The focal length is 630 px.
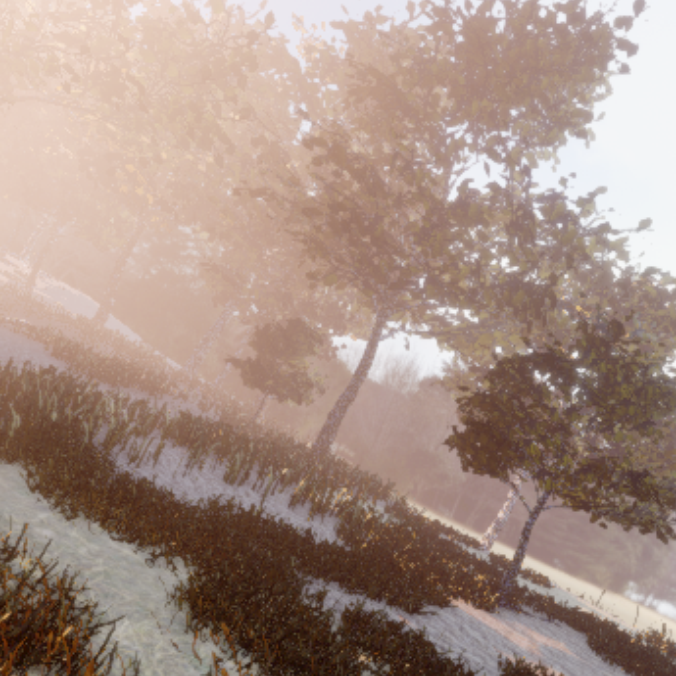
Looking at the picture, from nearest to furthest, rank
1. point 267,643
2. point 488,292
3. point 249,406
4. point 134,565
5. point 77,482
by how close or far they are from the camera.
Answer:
point 267,643 < point 134,565 < point 77,482 < point 488,292 < point 249,406

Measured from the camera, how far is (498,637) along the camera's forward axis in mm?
14737

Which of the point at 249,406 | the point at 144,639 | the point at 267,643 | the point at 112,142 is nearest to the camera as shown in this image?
the point at 144,639

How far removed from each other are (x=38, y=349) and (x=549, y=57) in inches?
1173

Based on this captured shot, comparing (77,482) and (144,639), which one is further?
(77,482)

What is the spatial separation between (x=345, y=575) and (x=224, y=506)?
332 cm

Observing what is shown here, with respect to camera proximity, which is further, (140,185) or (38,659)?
(140,185)

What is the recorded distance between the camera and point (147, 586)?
8417 millimetres

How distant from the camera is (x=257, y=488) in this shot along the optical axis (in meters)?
20.1

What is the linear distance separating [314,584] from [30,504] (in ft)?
18.4

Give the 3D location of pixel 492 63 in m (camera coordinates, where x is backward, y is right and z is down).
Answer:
(-31.79, 7.31, -13.27)

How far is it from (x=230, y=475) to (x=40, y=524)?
11.0 m

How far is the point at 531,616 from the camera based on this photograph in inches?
757

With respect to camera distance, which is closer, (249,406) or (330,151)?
(330,151)

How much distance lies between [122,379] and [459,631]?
2388cm

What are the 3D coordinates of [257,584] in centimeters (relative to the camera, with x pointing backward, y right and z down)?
(-985, -132, 396)

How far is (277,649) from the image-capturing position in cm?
795

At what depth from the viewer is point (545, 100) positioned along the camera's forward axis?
108ft

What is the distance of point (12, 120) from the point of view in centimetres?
5285

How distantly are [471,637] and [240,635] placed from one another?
24.3 feet

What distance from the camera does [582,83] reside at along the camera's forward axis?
3426 centimetres

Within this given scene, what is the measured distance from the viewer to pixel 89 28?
1393 inches

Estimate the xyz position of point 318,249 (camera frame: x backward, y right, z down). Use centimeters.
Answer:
(-3192, -115, -442)
